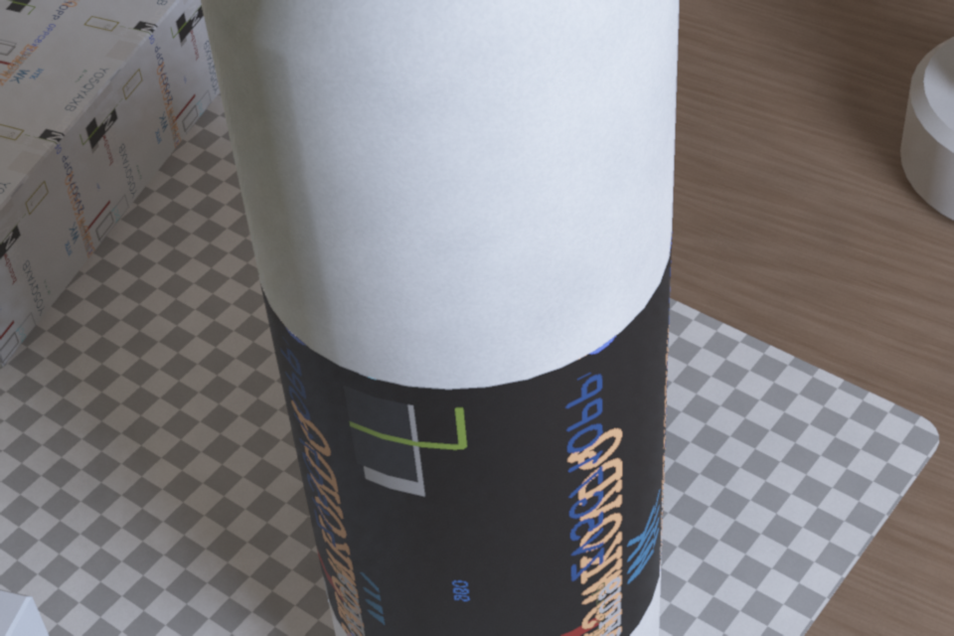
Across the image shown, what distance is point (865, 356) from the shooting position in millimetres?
545

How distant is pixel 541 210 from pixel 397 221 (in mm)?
25

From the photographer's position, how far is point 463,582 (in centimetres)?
38.8

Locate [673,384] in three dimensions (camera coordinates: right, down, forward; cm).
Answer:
(6.1, 2.1, 54.2)

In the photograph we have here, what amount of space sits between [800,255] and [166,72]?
22.8cm

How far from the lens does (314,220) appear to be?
0.317 m

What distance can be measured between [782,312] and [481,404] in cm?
23.8

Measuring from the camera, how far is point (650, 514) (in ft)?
1.346

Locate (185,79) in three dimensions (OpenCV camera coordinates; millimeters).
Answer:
(-104, -86, 625)

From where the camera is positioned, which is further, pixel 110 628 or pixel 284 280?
pixel 110 628

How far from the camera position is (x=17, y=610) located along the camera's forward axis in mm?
413

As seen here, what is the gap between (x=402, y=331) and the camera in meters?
0.330

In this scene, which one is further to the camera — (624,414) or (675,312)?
(675,312)

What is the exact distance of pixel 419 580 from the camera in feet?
1.285

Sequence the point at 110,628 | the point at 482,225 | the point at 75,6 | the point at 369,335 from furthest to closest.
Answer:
the point at 75,6, the point at 110,628, the point at 369,335, the point at 482,225

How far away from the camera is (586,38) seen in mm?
288

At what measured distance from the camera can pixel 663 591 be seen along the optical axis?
0.490 meters

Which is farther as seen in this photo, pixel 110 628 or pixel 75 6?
pixel 75 6

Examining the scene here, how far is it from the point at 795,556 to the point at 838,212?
0.144 m

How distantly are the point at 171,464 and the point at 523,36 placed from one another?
28.2cm

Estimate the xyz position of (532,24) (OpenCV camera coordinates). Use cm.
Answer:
(0.9, -4.8, 28.4)

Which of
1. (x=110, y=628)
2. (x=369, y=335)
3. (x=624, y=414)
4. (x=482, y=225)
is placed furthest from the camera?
(x=110, y=628)

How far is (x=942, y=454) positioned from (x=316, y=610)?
0.190 meters
